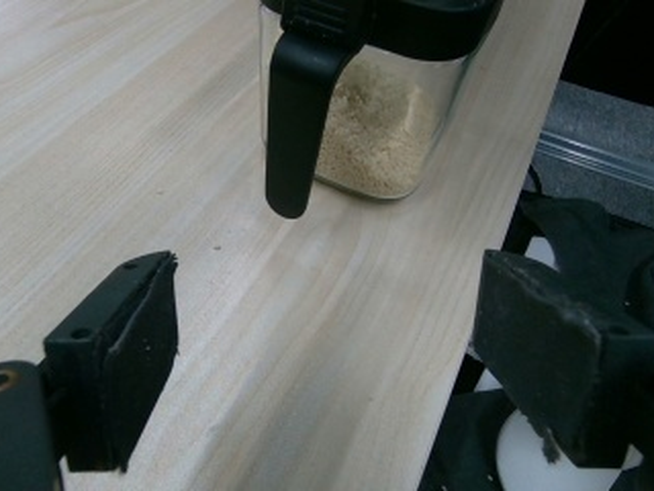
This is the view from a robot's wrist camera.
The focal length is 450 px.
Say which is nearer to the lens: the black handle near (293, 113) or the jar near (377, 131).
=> The black handle.
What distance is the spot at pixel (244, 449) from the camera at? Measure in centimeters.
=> 13.0 cm.
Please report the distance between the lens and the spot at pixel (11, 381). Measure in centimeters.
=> 6.1 cm.
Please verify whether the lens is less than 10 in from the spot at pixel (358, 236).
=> Yes.
